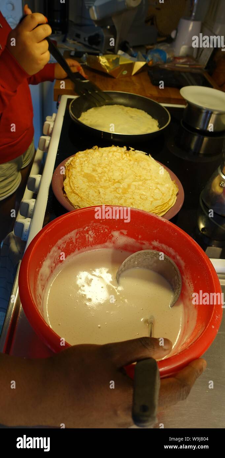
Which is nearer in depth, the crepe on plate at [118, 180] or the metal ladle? The metal ladle
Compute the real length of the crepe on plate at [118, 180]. 215 millimetres
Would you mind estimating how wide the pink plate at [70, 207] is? 245 millimetres
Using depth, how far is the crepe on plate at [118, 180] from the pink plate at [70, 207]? 123 millimetres
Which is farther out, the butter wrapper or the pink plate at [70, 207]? The butter wrapper
